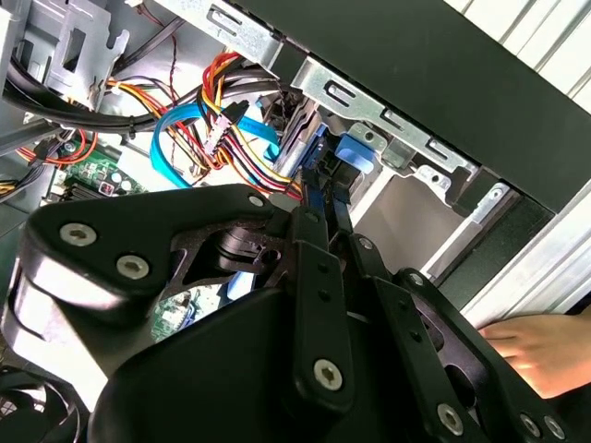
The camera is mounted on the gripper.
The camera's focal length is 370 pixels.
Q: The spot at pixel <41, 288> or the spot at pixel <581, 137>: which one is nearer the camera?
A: The spot at pixel <41, 288> is closer.
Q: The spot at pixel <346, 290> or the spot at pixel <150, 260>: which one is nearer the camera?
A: The spot at pixel <150, 260> is closer.
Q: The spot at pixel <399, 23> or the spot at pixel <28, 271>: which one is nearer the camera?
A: The spot at pixel <28, 271> is closer.
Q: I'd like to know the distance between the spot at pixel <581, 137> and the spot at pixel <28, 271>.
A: Approximately 0.178 m.
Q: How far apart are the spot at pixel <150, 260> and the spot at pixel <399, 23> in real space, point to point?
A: About 0.109 m.
